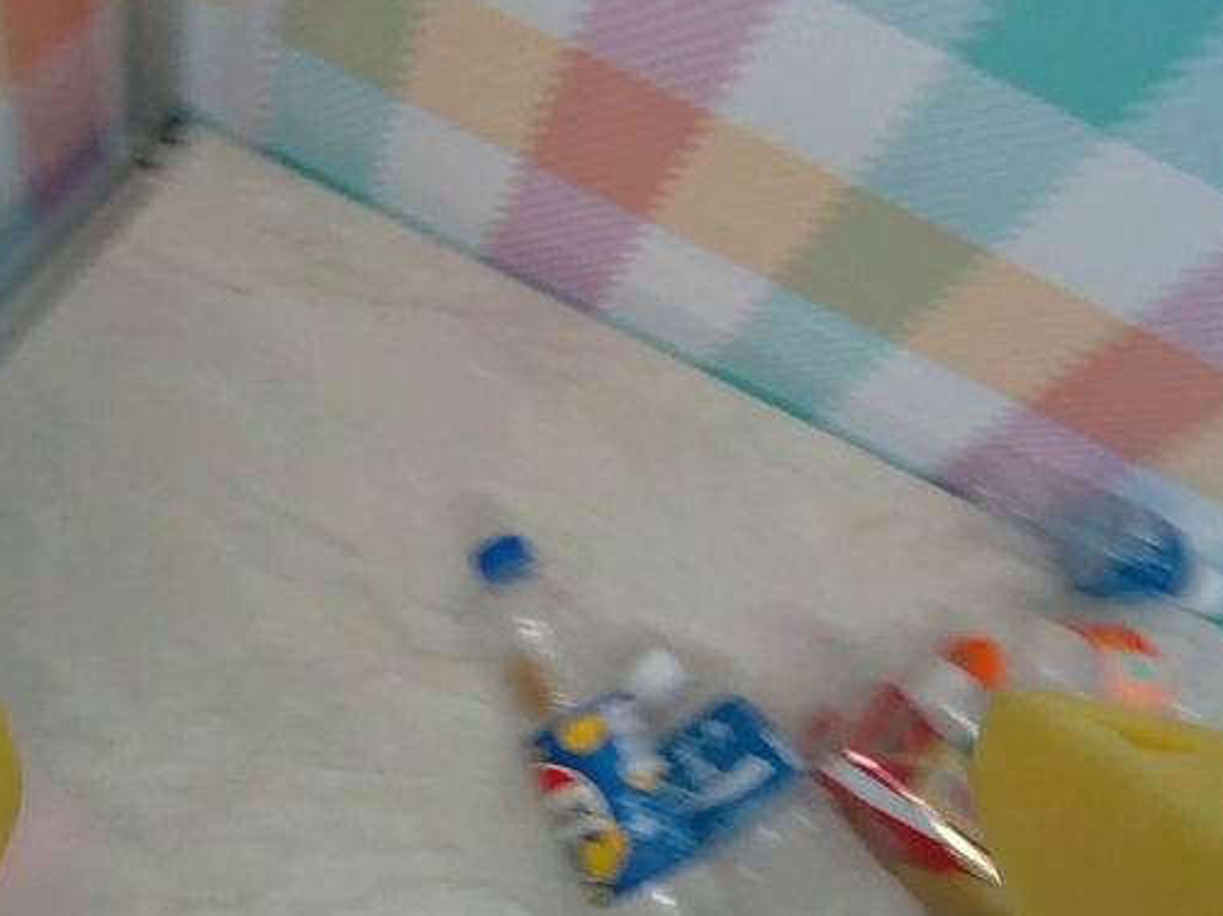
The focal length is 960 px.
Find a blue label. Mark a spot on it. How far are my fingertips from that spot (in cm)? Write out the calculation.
Where the fingertips would meet: at (493, 745), depth ≈ 9.3 cm
Blue label: at (622, 829), depth ≈ 41.4 cm
Ahead = object depth - fingertip depth = 41.4 - 9.3 = 32.1 cm
Right of the fingertips ≈ 5.9 cm
Down from the fingertips ≈ 15.9 cm
Straight-line distance = sqrt(ahead^2 + right^2 + down^2) = sqrt(32.1^2 + 5.9^2 + 15.9^2) = 36.3 cm
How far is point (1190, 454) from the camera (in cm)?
58.3
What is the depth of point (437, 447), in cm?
56.2
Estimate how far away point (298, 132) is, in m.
0.651
